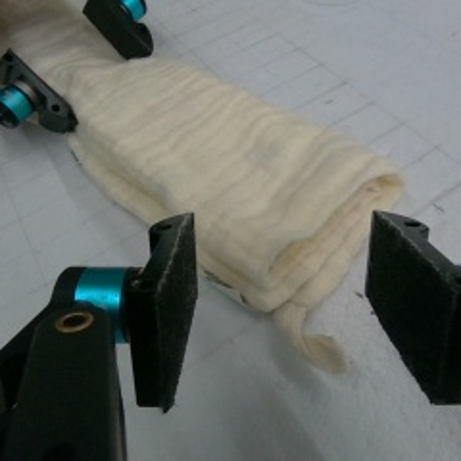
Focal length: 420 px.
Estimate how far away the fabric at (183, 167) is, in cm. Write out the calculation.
Real span ~ 7.1 cm
Edges: (143, 218), (245, 90)
Apparent span = sqrt((245 - 143)**2 + (218 - 90)**2) = 164 px
Distance from the camera = focal length * real span / apparent span = 420 * 7.1 / 164 = 18.2 cm
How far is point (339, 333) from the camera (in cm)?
13.8
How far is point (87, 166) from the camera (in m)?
0.189
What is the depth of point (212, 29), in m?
0.250
